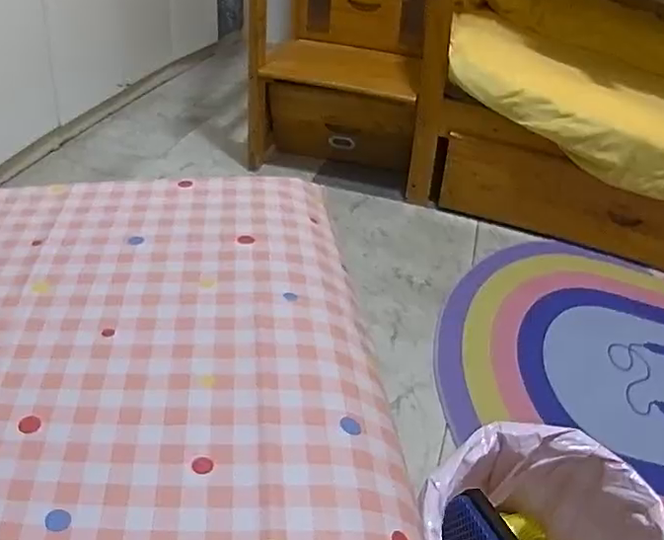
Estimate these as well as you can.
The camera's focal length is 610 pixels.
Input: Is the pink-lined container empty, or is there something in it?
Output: Something is in it
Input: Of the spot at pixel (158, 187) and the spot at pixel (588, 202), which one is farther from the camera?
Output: the spot at pixel (588, 202)
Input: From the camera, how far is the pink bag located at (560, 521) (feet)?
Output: 2.0 feet
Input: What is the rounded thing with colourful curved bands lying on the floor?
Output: A rug or mat
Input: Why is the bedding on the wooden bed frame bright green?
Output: The bedding on the wooden bed frame is yellow, not green.
